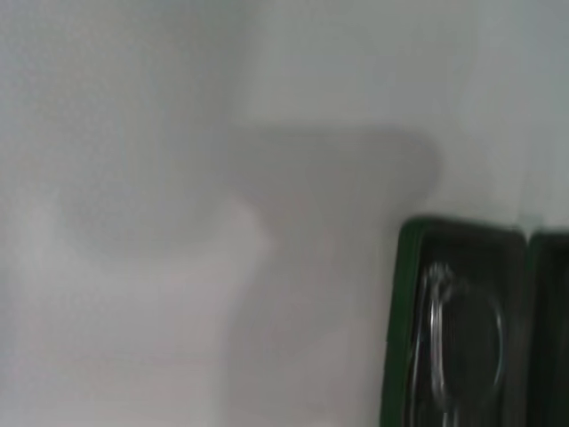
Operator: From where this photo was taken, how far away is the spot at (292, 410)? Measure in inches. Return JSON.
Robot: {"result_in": 9.4}
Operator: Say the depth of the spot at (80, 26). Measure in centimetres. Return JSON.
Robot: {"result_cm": 20.9}
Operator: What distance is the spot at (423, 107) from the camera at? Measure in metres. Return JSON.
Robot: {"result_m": 0.266}
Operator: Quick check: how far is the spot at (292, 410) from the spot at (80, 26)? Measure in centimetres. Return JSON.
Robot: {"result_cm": 18.1}
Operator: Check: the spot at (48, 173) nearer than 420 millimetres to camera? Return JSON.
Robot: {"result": true}
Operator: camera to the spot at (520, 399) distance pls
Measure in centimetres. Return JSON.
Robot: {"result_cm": 26.3}
